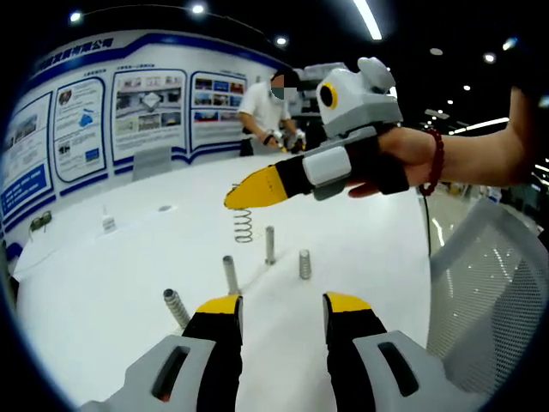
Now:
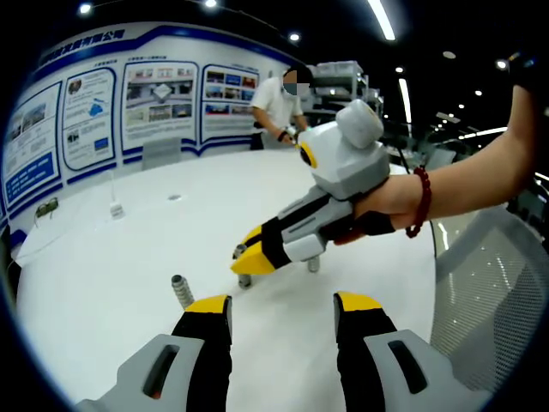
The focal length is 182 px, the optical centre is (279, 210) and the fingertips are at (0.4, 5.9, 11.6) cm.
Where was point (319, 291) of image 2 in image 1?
[311, 297]
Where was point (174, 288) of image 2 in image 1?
[166, 302]
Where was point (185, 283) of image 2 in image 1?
[177, 297]
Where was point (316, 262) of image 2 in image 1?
[308, 268]
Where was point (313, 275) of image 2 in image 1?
[305, 282]
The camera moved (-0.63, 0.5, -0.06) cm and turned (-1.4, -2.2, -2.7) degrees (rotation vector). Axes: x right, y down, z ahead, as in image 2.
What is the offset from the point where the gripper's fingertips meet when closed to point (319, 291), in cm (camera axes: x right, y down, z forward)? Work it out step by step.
Same point in image 1: (311, 297)
Lens distortion: small
Without the rotation = (311, 297) rotated by (1.4, 2.2, 2.7) degrees = (314, 294)
Parallax in x = 314 − 319 = -5 px, too small to triangulate
Estimated depth ≈ 20.4 cm
Right of the camera ≈ 5.0 cm
Down from the camera ≈ 10.0 cm
From the fingertips = (right, down, depth) − fingertips = (5.0, 10.0, 20.4) − (0.4, 5.9, 11.6) = (4.6, 4.1, 8.8) cm
Between the fingers? no
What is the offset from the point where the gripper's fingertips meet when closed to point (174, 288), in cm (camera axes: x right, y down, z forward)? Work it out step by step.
Same point in image 1: (166, 302)
Lens distortion: too large to triangulate
Estimated depth ≈ 13.3 cm
Right of the camera ≈ -9.4 cm
Down from the camera ≈ 7.1 cm
From the fingertips = (right, down, depth) − fingertips = (-9.4, 7.1, 13.3) − (0.4, 5.9, 11.6) = (-9.8, 1.2, 1.7) cm
Between the fingers? no
